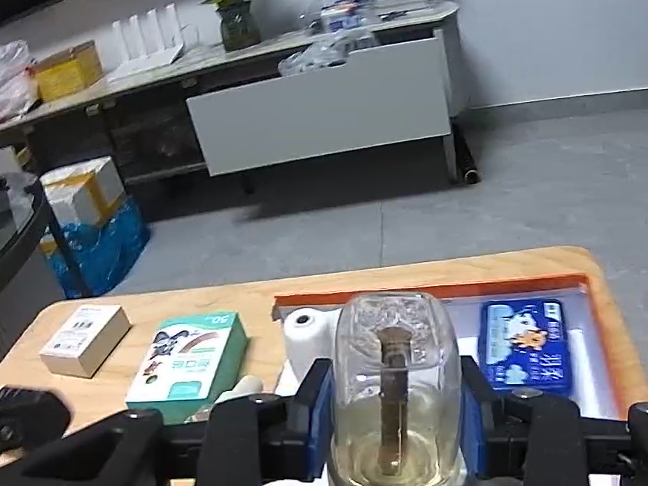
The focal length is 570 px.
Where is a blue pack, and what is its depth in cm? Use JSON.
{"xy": [524, 346], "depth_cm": 34.1}
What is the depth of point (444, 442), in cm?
11.4
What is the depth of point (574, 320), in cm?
35.6
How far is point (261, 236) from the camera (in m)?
1.418
